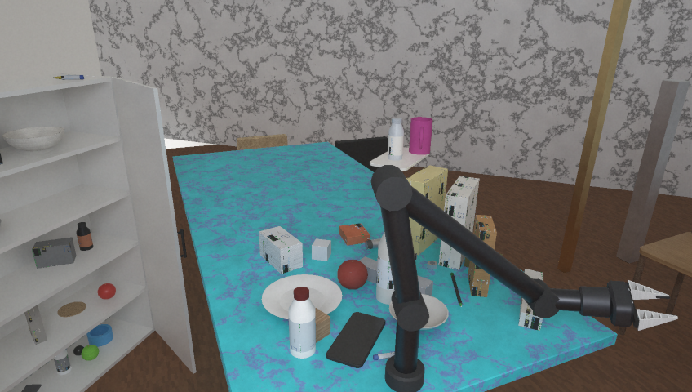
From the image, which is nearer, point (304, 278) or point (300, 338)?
point (300, 338)

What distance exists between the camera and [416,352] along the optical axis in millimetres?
797

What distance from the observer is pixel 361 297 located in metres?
1.084

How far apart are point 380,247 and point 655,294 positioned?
537 millimetres

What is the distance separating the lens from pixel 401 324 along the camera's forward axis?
75.4 cm

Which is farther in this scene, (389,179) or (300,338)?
(300,338)

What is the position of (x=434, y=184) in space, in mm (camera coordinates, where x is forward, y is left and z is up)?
(1262, -247, 31)

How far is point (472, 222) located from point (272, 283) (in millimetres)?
583

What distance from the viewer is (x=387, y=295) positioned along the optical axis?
3.449 feet

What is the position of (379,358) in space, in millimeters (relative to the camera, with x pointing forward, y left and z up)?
(882, -65, -318)

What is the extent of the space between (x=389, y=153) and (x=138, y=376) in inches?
56.49

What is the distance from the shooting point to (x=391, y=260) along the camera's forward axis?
732 mm

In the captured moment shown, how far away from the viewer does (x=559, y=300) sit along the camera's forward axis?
873 mm

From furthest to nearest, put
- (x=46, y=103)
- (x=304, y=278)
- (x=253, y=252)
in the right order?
(x=46, y=103) > (x=253, y=252) > (x=304, y=278)

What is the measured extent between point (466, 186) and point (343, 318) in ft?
1.606

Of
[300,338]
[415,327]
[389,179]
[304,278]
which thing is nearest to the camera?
[389,179]

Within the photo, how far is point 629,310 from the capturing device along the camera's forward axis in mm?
810

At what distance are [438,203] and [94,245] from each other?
149.5 cm

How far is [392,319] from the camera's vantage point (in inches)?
39.60

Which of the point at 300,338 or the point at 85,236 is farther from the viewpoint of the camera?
the point at 85,236

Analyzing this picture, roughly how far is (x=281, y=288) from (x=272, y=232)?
0.638 feet

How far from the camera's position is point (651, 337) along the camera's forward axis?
7.085 feet

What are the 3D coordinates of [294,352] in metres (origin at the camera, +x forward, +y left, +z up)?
(0.887, 0.100, -0.307)
